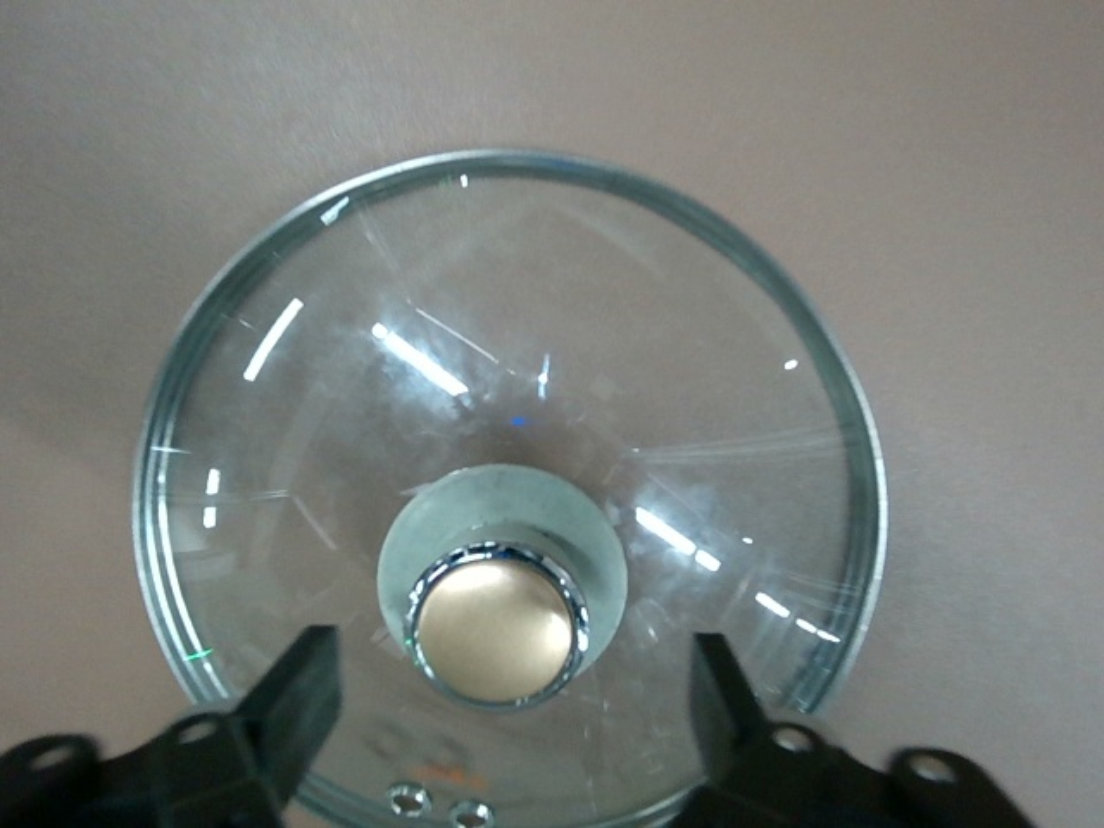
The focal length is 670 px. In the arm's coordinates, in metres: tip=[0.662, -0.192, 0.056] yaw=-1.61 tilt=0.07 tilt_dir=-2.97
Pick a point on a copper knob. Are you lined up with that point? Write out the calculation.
Copper knob: pixel (495, 630)
Where the gripper would land: (515, 674)
Offset right in the picture: about -0.003 m
Offset up in the picture: about 0.021 m
Picture right, in the arm's axes = (cos(yaw), sin(yaw)) = (cos(-1.61), sin(-1.61)) = (-0.039, -0.999)
Picture up, in the arm's axes = (-sin(yaw), cos(yaw)) = (0.999, -0.039)
Move = offset right * picture right + offset up * picture up = -0.003 * (-0.039, -0.999) + 0.021 * (0.999, -0.039) = (0.021, 0.002) m
Target = tip + move = (0.662, -0.192) + (0.021, 0.002) = (0.683, -0.190) m
Distance to move = sqrt(0.021^2 + 0.002^2) = 0.021 m
Lined up (within 0.02 m)? 0.021 >= 0.02, so no
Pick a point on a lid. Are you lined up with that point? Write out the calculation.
Lid: pixel (518, 326)
Where the gripper would land: (515, 674)
Offset right in the picture: about 0.001 m
Offset up in the picture: about 0.084 m
Picture right, in the arm's axes = (cos(yaw), sin(yaw)) = (cos(-1.61), sin(-1.61)) = (-0.039, -0.999)
Picture up, in the arm's axes = (-sin(yaw), cos(yaw)) = (0.999, -0.039)
Move = offset right * picture right + offset up * picture up = 0.001 * (-0.039, -0.999) + 0.084 * (0.999, -0.039) = (0.084, -0.004) m
Target = tip + move = (0.662, -0.192) + (0.084, -0.004) = (0.746, -0.196) m
Distance to move = sqrt(0.084^2 + (-0.004)^2) = 0.084 m
Lined up (within 0.02 m)? 0.084 >= 0.02, so no
